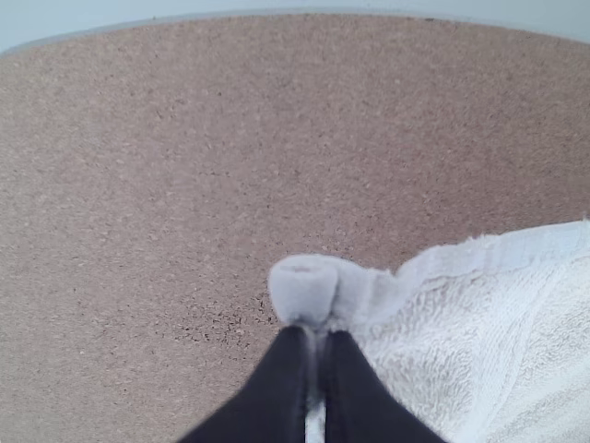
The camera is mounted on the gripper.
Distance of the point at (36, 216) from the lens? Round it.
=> ~7 inches
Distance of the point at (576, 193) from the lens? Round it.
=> ~8 inches
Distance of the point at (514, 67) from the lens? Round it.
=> ~8 inches
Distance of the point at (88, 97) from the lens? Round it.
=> ~7 inches
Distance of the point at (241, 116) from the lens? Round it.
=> ~7 inches
